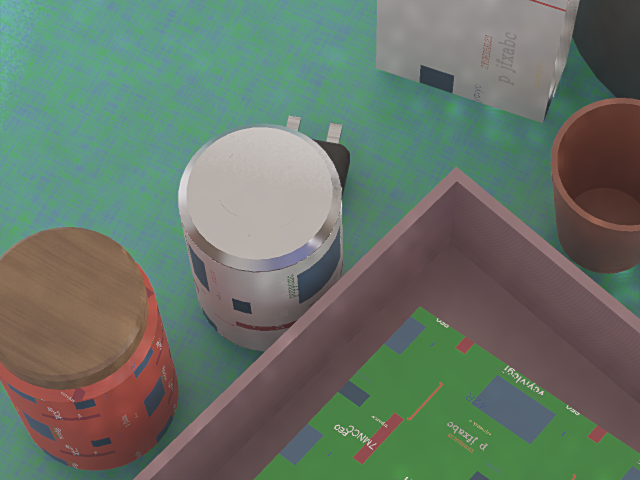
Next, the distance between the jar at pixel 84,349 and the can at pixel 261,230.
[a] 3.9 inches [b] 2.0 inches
[a] 3.9 inches
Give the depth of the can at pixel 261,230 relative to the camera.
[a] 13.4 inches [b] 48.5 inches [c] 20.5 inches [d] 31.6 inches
[d] 31.6 inches
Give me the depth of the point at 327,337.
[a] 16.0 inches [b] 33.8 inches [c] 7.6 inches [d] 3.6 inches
[b] 33.8 inches
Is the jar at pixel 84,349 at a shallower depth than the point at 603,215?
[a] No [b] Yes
[b] Yes
